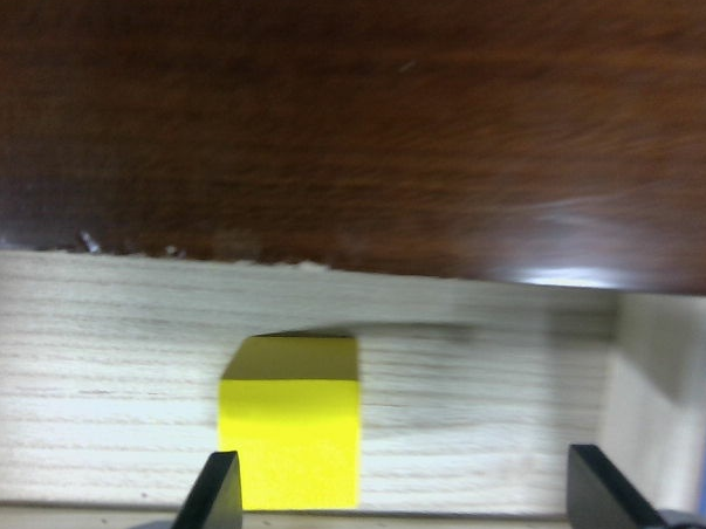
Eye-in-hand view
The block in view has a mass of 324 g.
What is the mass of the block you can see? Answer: 324 g
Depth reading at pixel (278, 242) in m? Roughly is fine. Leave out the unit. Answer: 0.14
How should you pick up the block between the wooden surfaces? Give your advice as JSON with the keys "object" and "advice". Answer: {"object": "block", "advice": "Centre the open fingers around the block, close them gently on its opposite sides, and lift it clear without knocking the dark wood."}
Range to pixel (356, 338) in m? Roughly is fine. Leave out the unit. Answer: 0.24
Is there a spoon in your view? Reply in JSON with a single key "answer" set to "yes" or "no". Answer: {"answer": "no"}
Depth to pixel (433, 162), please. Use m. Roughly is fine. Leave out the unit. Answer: 0.14
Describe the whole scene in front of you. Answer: A bright yellow block sits on a pale wood-grain surface, close to the left gripper finger. A dark, glossy brown wooden panel with a chipped edge fills the upper part of the view. The two dark gripper fingers show at the bottom, and a pale upright side is visible on the right.
